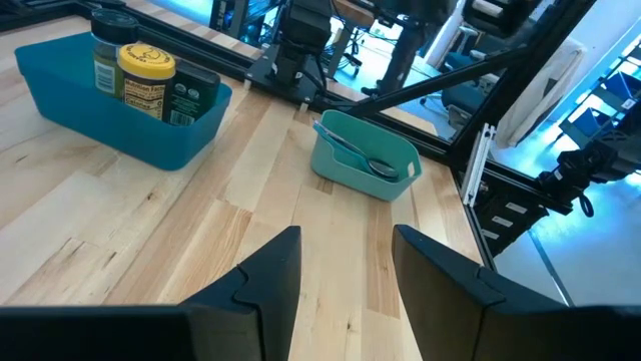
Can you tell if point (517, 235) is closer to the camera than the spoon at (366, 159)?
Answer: Nope
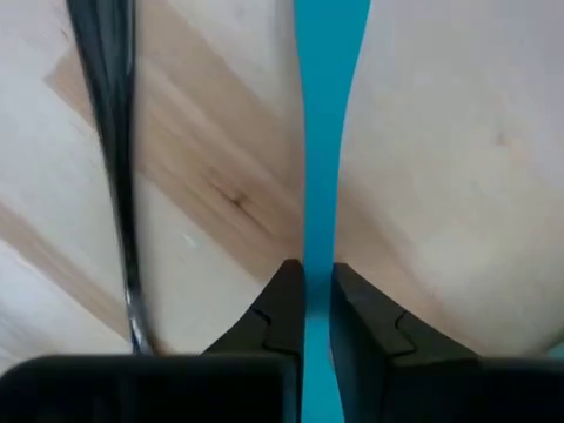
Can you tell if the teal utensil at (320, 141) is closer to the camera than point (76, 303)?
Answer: Yep
